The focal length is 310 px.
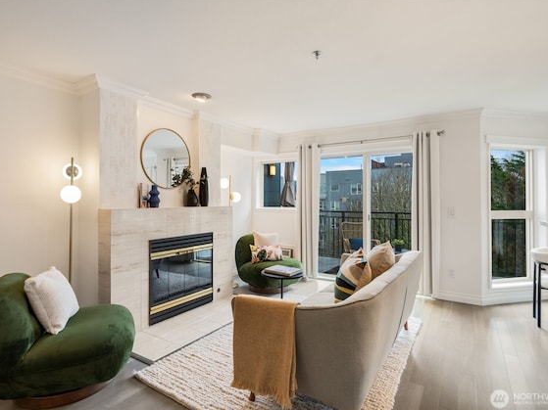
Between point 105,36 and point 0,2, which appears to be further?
point 105,36

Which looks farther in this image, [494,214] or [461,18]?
[494,214]

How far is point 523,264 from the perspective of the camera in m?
4.31

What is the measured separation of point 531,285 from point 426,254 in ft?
4.65

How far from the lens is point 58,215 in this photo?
116 inches

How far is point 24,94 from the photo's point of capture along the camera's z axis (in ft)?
8.92

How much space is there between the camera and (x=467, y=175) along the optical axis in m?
4.02

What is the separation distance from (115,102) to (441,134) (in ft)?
13.0

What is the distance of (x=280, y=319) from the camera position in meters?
1.76

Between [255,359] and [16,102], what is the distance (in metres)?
2.97

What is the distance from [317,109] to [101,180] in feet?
8.52

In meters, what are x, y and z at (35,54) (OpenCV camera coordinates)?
(-1.89, -1.20, 2.39)

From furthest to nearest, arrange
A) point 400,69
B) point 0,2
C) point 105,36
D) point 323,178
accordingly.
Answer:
point 323,178
point 400,69
point 105,36
point 0,2

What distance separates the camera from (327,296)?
9.41 feet

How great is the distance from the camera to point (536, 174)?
14.0ft

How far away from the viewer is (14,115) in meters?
2.66

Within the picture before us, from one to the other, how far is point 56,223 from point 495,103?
498 cm

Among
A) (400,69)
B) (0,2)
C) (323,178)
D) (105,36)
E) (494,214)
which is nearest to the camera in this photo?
(0,2)

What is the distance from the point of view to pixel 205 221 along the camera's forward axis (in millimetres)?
3931

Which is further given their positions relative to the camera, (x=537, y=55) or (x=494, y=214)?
(x=494, y=214)

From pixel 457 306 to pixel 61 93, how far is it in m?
5.07

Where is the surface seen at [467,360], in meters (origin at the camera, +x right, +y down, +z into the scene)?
(1.61, 1.30, 2.61)

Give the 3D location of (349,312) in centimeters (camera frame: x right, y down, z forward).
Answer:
(39, 56, 161)
